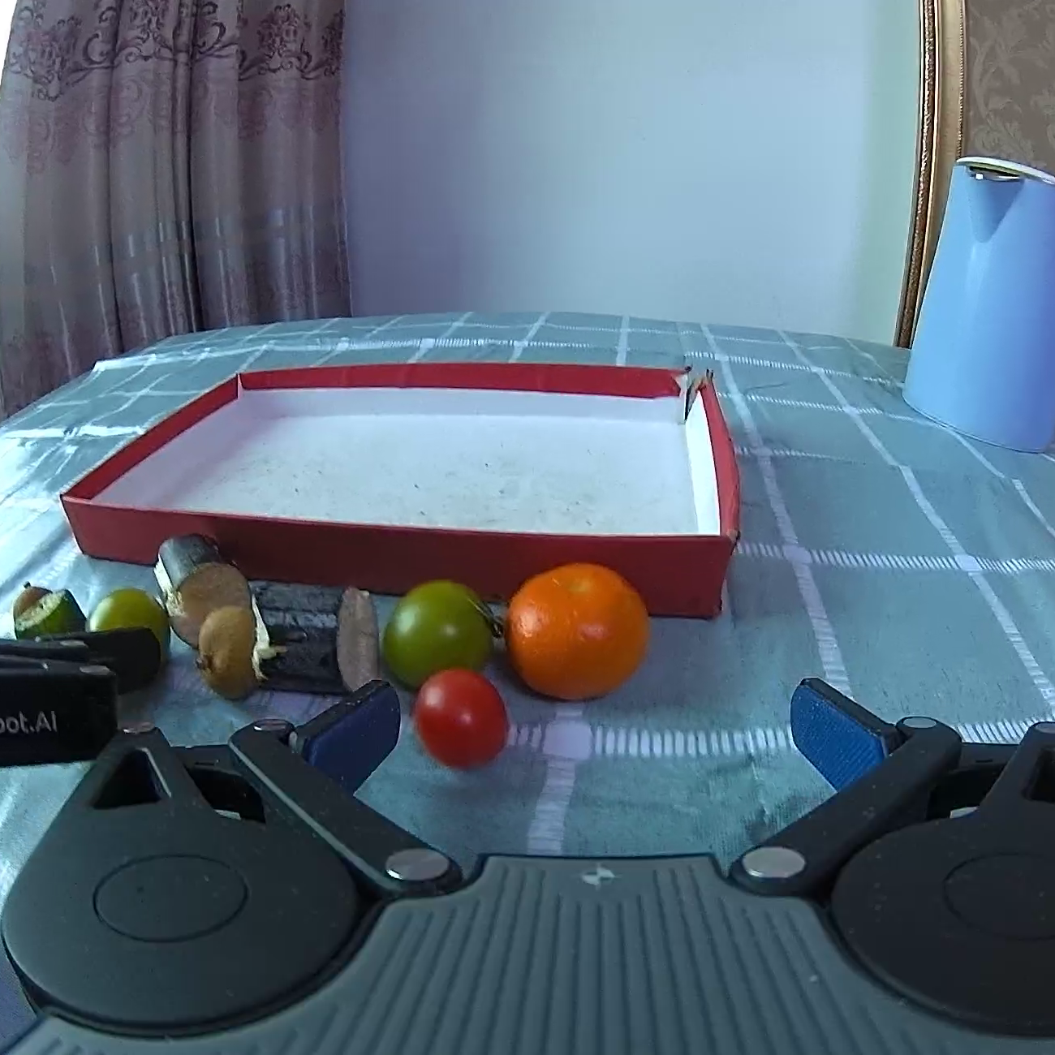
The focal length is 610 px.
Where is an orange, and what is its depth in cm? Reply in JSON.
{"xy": [577, 631], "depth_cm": 17.3}
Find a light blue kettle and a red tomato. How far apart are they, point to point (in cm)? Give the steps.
Light blue kettle: pixel (997, 313), depth ≈ 37.3 cm
Red tomato: pixel (462, 719), depth ≈ 15.1 cm
Difference in the image plane ≈ 41.2 cm
Depth difference = 37.3 − 15.1 = 22.2 cm
Distance = √(difference in the image plane² + depth difference²) = √(41.2² + 22.2²) = 46.8 cm
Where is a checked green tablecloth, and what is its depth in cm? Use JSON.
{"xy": [969, 569], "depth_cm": 25.2}
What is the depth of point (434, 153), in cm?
108.5
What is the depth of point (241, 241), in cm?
93.7
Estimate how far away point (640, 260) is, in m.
1.095
